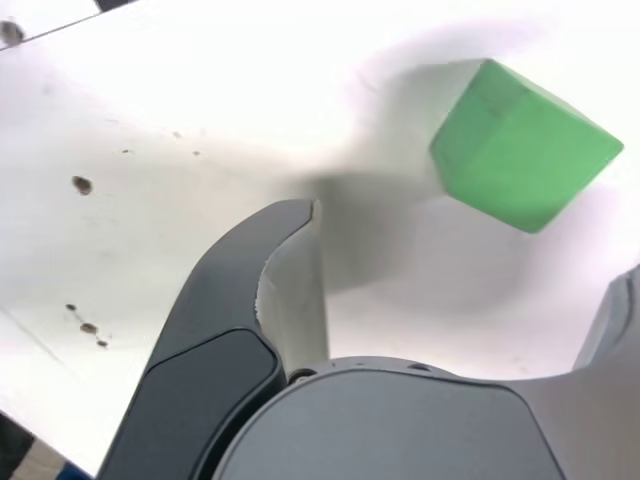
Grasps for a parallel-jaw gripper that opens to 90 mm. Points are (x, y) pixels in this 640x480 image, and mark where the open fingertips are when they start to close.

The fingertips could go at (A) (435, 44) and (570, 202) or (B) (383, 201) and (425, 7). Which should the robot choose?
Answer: A

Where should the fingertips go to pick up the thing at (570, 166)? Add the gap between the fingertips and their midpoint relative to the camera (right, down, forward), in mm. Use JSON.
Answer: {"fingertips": [[439, 187], [579, 76]], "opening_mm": 61, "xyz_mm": [72, -40, 150]}

